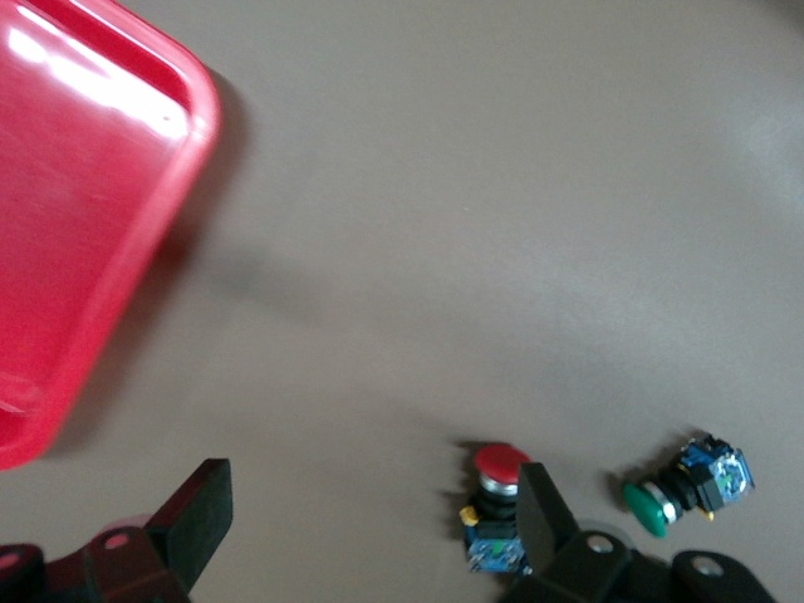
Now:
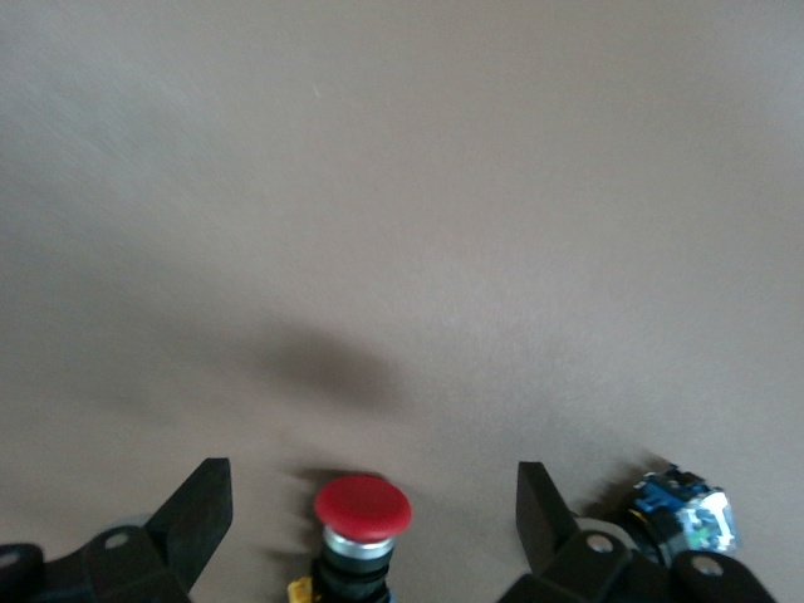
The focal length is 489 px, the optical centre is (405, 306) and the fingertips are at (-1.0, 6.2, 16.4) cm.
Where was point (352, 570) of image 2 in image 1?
[500, 501]
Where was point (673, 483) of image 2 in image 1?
[708, 446]
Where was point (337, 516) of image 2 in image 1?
[490, 470]
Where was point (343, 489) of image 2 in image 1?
[487, 453]
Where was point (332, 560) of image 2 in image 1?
[487, 495]
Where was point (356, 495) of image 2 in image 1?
[497, 457]
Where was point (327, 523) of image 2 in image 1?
[484, 473]
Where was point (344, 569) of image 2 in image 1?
[495, 500]
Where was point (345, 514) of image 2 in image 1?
[492, 468]
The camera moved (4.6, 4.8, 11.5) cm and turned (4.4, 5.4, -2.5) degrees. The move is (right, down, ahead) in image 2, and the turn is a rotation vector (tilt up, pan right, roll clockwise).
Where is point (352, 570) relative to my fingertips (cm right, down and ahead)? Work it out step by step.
In image 1: (500, 501)
Lens distortion: small
Without the rotation = (500, 501) rotated by (-4.4, -5.4, 2.5) degrees = (446, 546)
Disparity in x = 446 - 352 = 94 px
Pixels from centre = 446 - 405 = 41 px
Depth = (focal length * move right - pixels from centre * move ahead) / disparity = (489 * 4.6 - 41 * 11.5) / 94 = (2249.4 - 471.5) / 94 = 1777.9 / 94 = 18.9 cm
Right of the camera = (x - centre x) * depth / focal length = (352 - 405) * 18.9 / 489 = -2.0 cm
Down from the camera = (y - centre y) * depth / focal length = (570 - 306) * 18.9 / 489 = 10.2 cm
Offset = (right, down, depth) - fingertips = (-2.0, 10.2, 18.9) - (-1.0, 6.2, 16.4) = (-1.0, 4.0, 2.5) cm
Between the fingers? no
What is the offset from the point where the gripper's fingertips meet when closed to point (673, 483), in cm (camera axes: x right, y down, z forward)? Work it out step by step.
In image 1: (708, 446)
Lens distortion: small, but the point shifts too little to triangulate reliably
Depth: about 22.9 cm
Right of the camera: about 12.7 cm
Down from the camera: about 8.4 cm
Offset = (right, down, depth) - fingertips = (12.7, 8.4, 22.9) - (-1.0, 6.2, 16.4) = (13.7, 2.2, 6.5) cm
Between the fingers? no
